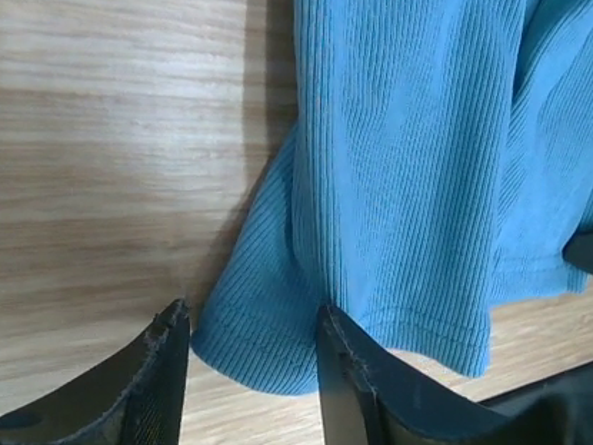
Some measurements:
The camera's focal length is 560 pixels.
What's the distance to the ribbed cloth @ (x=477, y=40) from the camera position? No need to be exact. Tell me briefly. About 0.16 meters from the camera.
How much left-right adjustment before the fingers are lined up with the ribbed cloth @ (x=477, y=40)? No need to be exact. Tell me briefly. 0.06 meters to the right, more or less.
